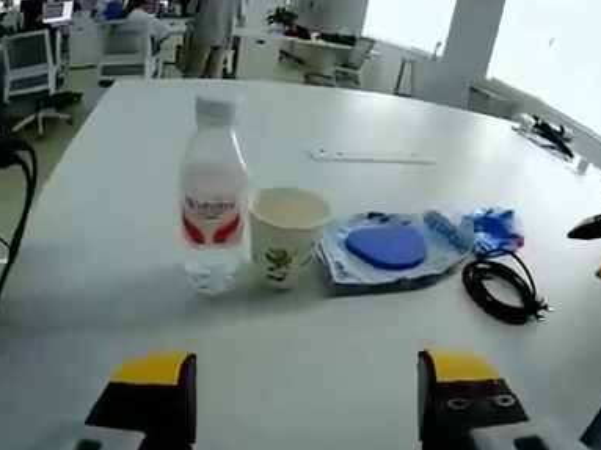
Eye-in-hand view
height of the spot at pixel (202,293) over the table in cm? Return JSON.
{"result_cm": 0.0}
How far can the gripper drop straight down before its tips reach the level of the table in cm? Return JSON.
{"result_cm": 13.0}
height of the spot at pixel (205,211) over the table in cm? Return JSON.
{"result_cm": 9.7}
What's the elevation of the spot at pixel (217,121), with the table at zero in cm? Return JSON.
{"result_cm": 16.2}
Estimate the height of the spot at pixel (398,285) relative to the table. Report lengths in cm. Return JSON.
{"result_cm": 0.0}
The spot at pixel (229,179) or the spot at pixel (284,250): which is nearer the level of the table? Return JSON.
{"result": "spot at pixel (284,250)"}
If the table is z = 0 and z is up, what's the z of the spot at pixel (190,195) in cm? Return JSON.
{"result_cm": 10.8}
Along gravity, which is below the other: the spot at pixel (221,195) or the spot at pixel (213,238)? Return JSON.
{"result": "spot at pixel (213,238)"}
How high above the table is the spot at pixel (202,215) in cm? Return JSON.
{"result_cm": 9.3}
